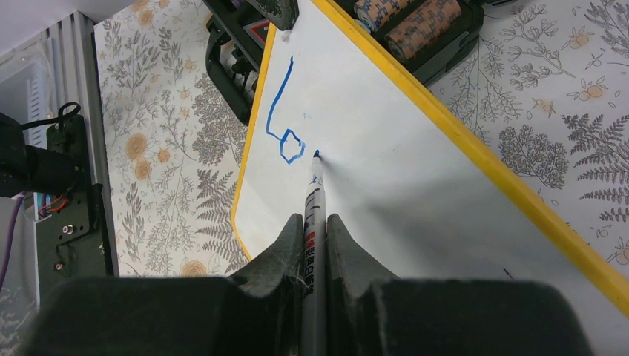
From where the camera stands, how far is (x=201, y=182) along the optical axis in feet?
1.384

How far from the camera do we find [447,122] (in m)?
0.119

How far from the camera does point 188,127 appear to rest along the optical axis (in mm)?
446

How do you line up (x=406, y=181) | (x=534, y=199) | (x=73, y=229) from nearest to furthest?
(x=534, y=199) → (x=406, y=181) → (x=73, y=229)

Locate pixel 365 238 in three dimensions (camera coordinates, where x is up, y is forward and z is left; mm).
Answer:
(-31, 177, -26)

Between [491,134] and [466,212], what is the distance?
249 millimetres

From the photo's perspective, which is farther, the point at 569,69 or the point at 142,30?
the point at 142,30

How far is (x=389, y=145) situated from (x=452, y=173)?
3.1 centimetres

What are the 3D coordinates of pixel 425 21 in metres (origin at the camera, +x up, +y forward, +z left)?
(0.154, 0.306, -0.104)

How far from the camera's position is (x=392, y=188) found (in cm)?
15.0

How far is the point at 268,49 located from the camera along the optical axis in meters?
0.192

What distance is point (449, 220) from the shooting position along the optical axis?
13.1 centimetres

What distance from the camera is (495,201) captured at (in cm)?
11.4

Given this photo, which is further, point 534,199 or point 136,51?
point 136,51

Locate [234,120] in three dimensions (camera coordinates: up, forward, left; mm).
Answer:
(81, 426, 110)

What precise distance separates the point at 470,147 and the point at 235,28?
359 mm

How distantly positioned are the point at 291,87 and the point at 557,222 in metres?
0.144

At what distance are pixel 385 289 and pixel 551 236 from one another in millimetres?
99

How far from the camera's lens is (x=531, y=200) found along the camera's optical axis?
0.345 ft

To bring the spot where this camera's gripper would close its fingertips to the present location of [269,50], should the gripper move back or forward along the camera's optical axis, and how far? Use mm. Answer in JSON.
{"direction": "forward", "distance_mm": 42}

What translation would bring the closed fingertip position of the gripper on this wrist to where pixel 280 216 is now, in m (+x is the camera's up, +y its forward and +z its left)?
(-0.010, 0.107, 0.029)

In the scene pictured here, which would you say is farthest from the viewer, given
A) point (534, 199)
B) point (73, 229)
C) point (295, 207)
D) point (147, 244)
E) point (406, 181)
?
point (73, 229)

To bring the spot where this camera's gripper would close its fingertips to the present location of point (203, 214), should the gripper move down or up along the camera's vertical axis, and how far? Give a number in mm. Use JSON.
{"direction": "down", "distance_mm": 24}

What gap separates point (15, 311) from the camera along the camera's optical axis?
468 mm

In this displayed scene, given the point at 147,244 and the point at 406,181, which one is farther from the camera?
the point at 147,244

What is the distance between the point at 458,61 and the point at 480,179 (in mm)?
278

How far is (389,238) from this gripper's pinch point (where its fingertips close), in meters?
0.040
